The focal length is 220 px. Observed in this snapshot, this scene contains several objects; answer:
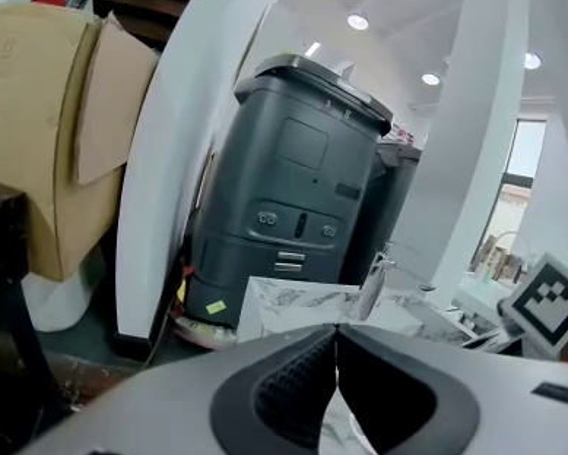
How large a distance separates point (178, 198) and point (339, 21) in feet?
18.051

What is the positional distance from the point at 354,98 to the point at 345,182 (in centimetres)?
28.2

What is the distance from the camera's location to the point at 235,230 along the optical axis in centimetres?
68.7

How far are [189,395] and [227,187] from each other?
0.657 metres

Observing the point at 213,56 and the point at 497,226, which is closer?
the point at 213,56

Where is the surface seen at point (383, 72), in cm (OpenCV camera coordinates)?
(214.0, -361.2, 405.1)

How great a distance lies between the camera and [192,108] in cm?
58.3

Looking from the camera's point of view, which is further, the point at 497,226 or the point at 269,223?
the point at 497,226

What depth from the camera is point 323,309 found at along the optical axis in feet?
1.397

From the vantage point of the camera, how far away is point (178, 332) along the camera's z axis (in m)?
0.737

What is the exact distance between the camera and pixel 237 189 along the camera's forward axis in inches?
26.15

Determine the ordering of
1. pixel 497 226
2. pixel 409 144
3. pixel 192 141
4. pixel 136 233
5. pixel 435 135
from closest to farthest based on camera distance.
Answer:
pixel 136 233 → pixel 435 135 → pixel 192 141 → pixel 409 144 → pixel 497 226

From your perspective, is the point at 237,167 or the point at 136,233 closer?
the point at 136,233

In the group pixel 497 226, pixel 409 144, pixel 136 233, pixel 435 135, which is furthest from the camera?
pixel 497 226

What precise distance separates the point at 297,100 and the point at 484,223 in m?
0.746

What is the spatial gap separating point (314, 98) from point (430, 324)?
71.2 centimetres

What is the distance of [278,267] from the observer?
74.6 cm

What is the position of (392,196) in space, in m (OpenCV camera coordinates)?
(0.530, -0.152, 0.993)

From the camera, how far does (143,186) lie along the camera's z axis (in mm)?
508

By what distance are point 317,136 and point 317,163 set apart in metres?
0.084

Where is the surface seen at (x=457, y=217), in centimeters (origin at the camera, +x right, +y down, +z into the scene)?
(50.2, -2.6, 51.6)

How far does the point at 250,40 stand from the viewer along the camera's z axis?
52.98 inches

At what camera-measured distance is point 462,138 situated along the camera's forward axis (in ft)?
1.718
